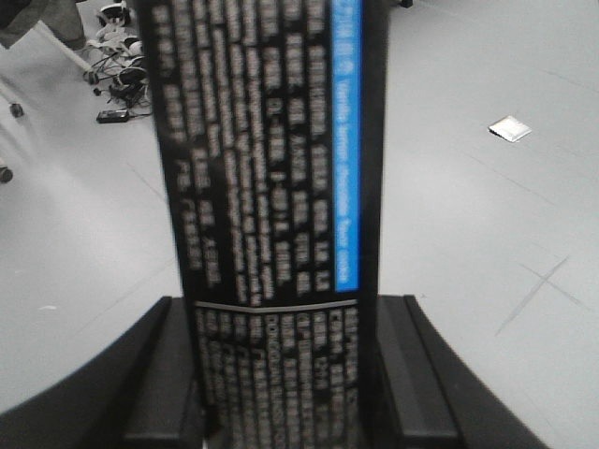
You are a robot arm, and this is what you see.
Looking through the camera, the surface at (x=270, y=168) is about 72 millimetres away.
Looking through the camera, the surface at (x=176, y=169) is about 74 millimetres away.
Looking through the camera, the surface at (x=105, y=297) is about 1425 millimetres away.
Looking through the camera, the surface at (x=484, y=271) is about 1367 millimetres away.
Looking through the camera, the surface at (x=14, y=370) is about 1289 millimetres away.
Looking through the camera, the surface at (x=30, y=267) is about 1530 millimetres away.
